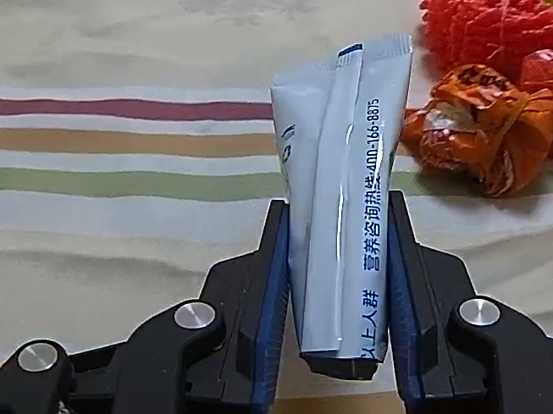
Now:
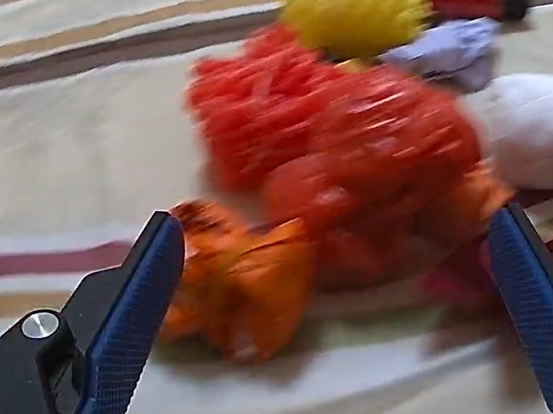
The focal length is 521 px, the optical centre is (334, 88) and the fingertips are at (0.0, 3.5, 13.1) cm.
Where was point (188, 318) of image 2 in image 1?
[478, 147]
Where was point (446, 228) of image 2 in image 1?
out of view
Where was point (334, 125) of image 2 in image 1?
out of view
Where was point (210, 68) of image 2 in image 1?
out of view
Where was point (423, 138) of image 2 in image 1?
out of view
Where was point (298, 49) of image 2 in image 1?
out of view
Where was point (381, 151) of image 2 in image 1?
out of view
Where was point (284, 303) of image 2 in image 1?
[548, 143]
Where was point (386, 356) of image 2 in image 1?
out of view
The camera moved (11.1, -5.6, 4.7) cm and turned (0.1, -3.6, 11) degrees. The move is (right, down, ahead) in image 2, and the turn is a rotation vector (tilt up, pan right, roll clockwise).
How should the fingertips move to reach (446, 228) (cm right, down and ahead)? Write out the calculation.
In image 1: out of view, so can't triangulate
Depth by eye ≈ 16.7 cm
Right of the camera ≈ 3.7 cm
Down from the camera ≈ 4.7 cm
From the fingertips = (right, down, depth) - fingertips = (3.7, 4.7, 16.7) - (0.0, 3.5, 13.1) = (3.7, 1.2, 3.6) cm
If I closed now, would that point be between the fingertips? no
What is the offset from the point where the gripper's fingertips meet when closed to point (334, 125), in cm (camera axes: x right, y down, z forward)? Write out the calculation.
In image 1: out of view, so can't triangulate
Depth by eye ≈ 14.9 cm
Right of the camera = (x - centre x) × depth / focal length = (334 - 334) × 14.9 / 521 = 0.0 cm
Down from the camera = (y - centre y) × depth / focal length = (125 - 88) × 14.9 / 521 = 1.1 cm
From the fingertips = (right, down, depth) - fingertips = (0.0, 1.1, 14.9) - (0.0, 3.5, 13.1) = (0.0, -2.4, 1.8) cm
If I closed now, would that point be between the fingertips? no
